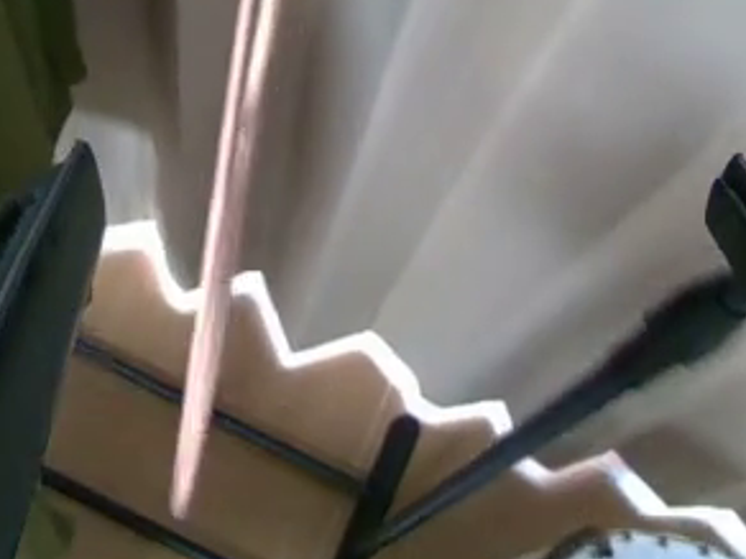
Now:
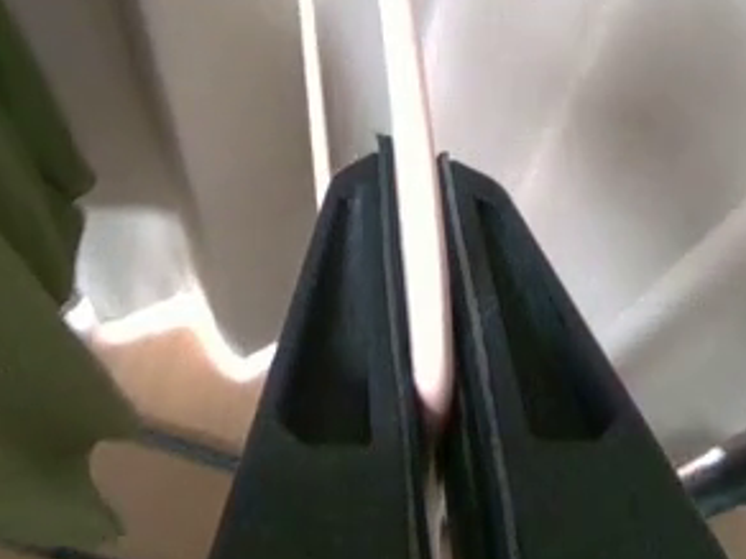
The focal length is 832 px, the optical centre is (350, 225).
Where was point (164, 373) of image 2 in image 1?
[109, 292]
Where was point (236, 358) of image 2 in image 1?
[178, 289]
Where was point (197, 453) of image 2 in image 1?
[129, 373]
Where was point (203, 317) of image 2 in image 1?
[154, 246]
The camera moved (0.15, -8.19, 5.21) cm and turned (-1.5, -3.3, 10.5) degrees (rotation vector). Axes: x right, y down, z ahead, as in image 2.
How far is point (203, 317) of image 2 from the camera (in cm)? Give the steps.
In image 1: (154, 246)
Lens distortion: small
With the camera's turn undone = (154, 246) rotated by (1.5, 3.3, -10.5) degrees = (209, 255)
Parallax in y = 255 − 317 = -62 px
Pixels from centre = 255 − 225 = 30 px
Depth = (focal length × move down − pixels from centre × move ahead) / parallax = (832 × (-8.19) − 30 × 5.21) / (-62) = (-6814.08 − 156.3) / (-62) = -6970.38 / (-62) = 112.4 cm
